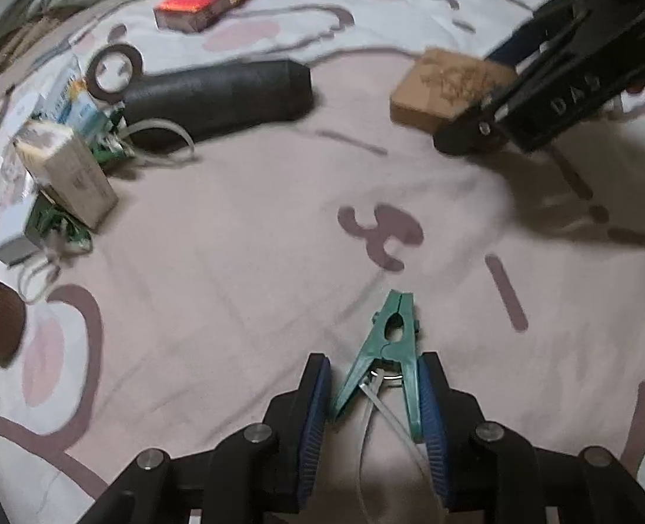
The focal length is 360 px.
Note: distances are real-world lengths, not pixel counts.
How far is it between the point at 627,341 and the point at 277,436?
0.148 metres

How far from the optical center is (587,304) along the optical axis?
12.5 centimetres

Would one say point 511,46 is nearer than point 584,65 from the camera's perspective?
No

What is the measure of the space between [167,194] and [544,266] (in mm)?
186

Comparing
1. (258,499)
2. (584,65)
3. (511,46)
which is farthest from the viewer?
(511,46)

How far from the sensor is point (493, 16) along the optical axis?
24.3 cm

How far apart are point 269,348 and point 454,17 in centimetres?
29.5

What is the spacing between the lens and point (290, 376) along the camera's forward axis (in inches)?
4.99

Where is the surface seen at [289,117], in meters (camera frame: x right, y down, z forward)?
(-0.020, -0.080, 0.190)

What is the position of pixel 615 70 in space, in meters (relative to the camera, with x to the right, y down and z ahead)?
(0.097, -0.068, 0.080)

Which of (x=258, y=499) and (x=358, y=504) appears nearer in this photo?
(x=258, y=499)

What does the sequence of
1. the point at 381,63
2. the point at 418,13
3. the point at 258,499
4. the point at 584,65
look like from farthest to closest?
the point at 418,13 → the point at 381,63 → the point at 584,65 → the point at 258,499

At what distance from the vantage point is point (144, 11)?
27.7 cm

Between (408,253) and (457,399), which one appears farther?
(408,253)

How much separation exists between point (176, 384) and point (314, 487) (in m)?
0.066

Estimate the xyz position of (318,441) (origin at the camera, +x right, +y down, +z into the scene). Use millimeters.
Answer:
(-2, 50, 92)

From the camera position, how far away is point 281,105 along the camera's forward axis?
18.4cm

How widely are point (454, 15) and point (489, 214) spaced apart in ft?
0.712

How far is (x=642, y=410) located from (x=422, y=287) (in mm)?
114

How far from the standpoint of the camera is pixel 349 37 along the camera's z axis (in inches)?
9.11

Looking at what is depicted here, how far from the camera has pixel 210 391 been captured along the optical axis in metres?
0.128

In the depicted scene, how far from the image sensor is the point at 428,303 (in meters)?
0.134

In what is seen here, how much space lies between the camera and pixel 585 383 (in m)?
0.109
